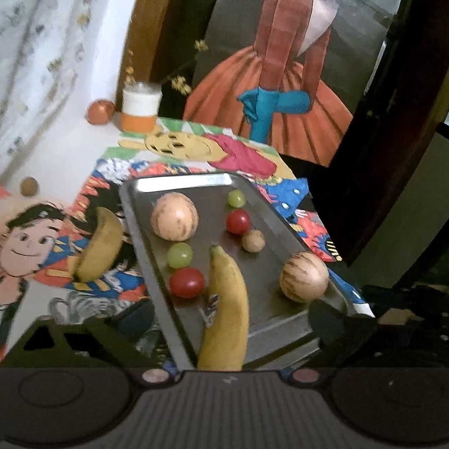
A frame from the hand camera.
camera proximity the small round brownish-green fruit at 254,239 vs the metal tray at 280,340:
metal tray
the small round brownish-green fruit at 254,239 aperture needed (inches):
1.1
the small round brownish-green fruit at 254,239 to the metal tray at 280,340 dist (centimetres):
12.1
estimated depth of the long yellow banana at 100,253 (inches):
8.4
